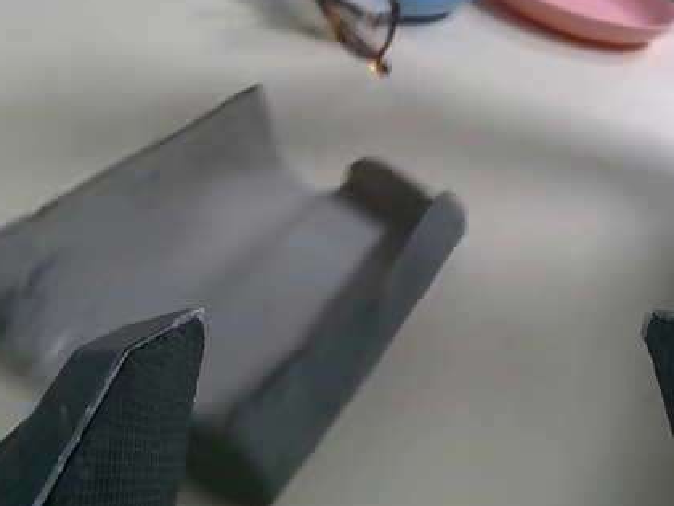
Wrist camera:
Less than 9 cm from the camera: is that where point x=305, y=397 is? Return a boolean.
False
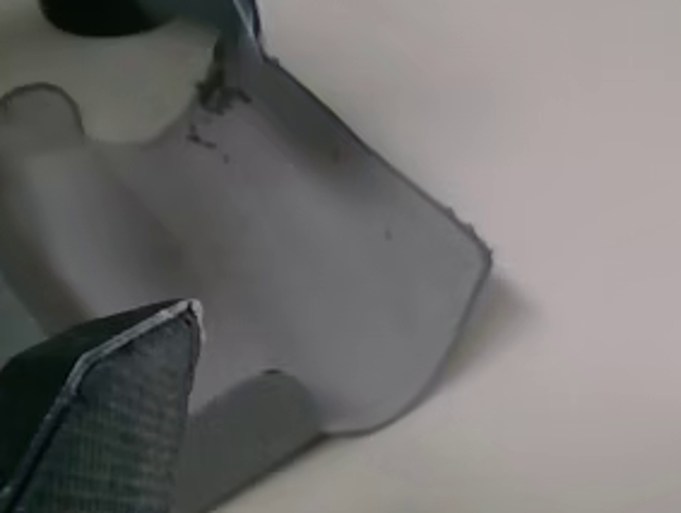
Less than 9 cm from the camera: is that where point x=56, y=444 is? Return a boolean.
True
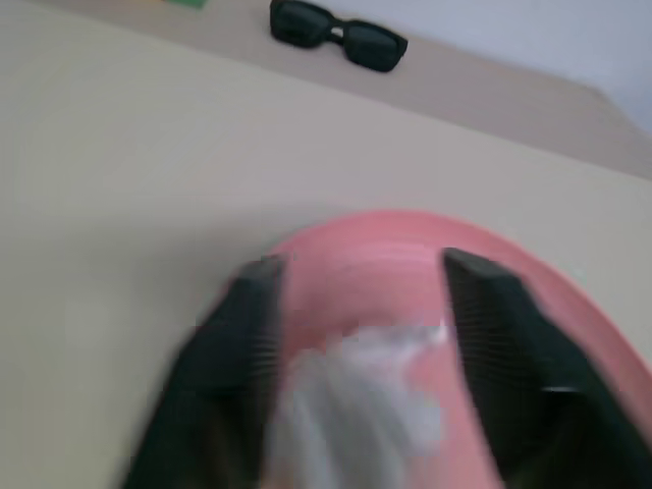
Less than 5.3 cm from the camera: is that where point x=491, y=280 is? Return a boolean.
False
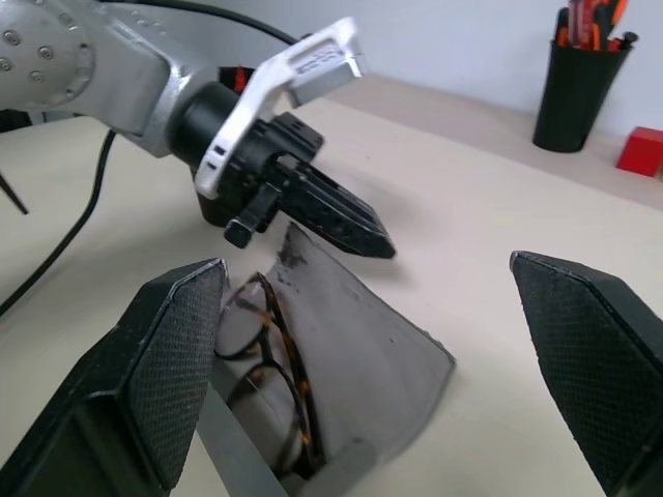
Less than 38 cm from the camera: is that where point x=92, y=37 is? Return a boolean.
True
